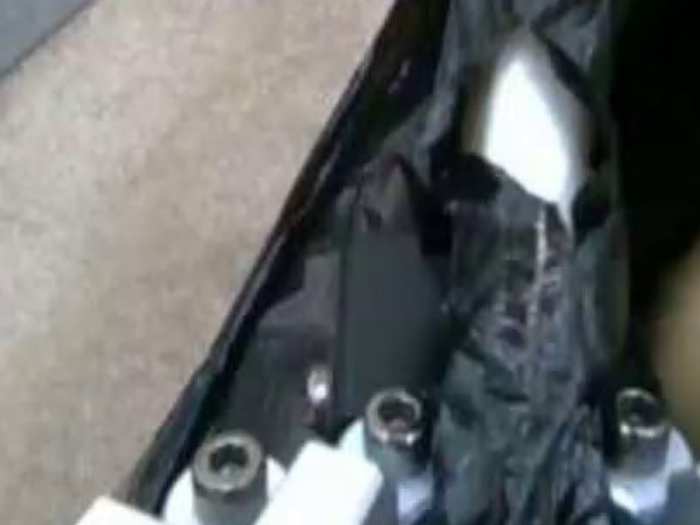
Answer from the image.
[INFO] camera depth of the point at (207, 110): 59.8 centimetres
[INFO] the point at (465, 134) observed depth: 11.6 centimetres
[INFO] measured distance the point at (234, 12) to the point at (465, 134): 55.0 centimetres
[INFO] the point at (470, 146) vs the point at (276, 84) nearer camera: the point at (470, 146)
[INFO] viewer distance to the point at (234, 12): 64.1 centimetres
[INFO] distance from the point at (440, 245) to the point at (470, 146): 1.1 centimetres
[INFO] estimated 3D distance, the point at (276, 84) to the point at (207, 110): 5.2 centimetres
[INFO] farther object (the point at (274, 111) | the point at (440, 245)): the point at (274, 111)
